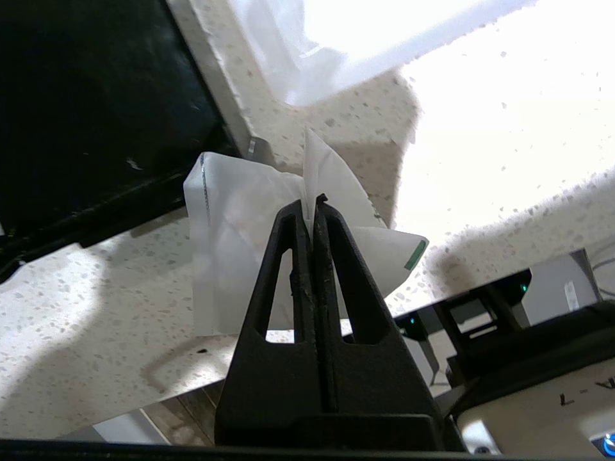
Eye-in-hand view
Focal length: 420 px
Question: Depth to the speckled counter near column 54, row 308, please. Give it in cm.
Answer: ~23.9 cm

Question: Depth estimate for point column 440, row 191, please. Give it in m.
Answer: ~0.219 m

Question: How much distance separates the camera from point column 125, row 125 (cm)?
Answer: ~18.9 cm

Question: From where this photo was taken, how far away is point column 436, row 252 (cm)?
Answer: ~23.3 cm

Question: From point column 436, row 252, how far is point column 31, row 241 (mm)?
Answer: ~219 mm

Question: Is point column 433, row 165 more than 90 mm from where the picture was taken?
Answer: yes

